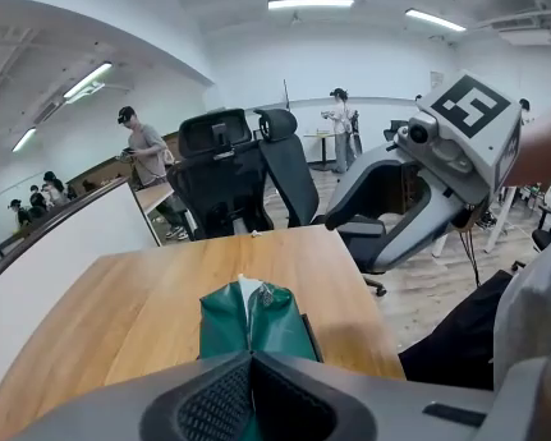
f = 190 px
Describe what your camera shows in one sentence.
A shiny green item with a white part lies on a table in front of my gripper, with another gripper device at the right and chairs and several people in the bright room behind.

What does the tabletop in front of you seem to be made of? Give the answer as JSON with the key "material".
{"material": "wood"}

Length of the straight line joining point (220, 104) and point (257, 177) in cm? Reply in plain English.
Estimated: 378.7 cm.

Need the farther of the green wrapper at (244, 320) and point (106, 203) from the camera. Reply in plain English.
That's point (106, 203).

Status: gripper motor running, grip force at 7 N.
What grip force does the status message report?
The reported grip force is 7 N.

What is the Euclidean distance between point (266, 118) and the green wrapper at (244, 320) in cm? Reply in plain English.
About 93.3 cm apart.

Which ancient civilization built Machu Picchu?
The Inca

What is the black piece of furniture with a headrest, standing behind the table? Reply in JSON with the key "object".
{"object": "office chair"}

